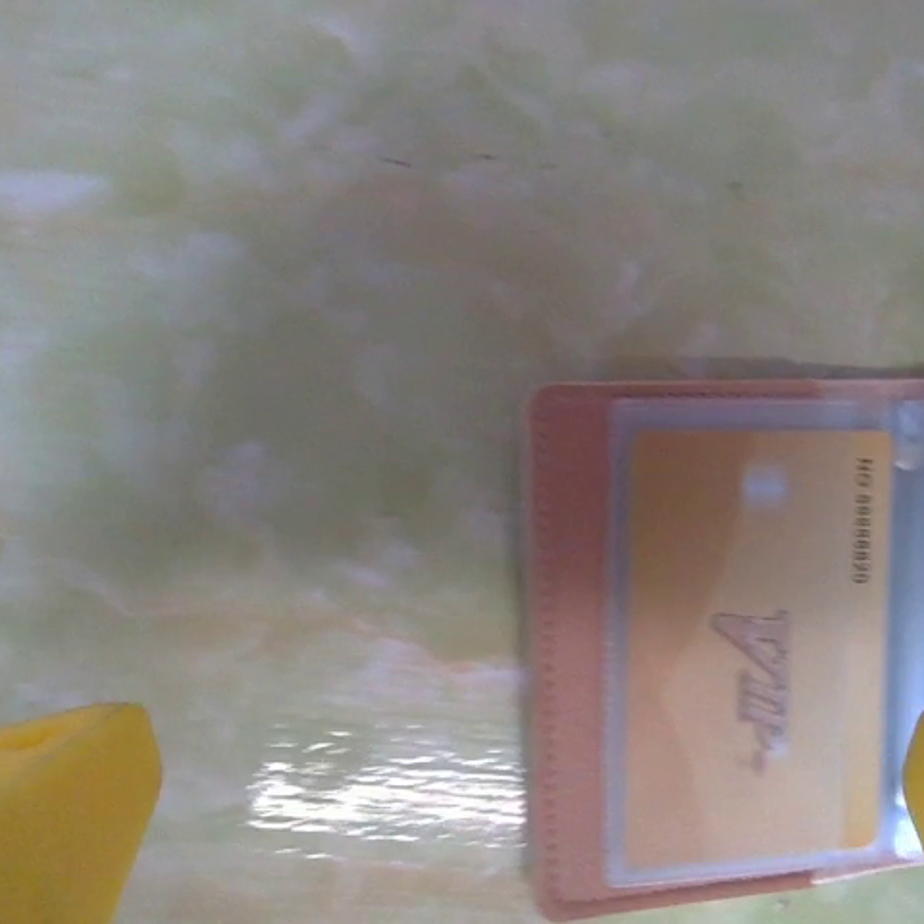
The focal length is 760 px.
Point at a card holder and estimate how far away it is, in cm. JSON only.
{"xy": [682, 790], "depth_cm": 15.5}
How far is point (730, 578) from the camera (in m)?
0.15
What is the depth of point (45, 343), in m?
0.13
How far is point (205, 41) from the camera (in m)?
0.14
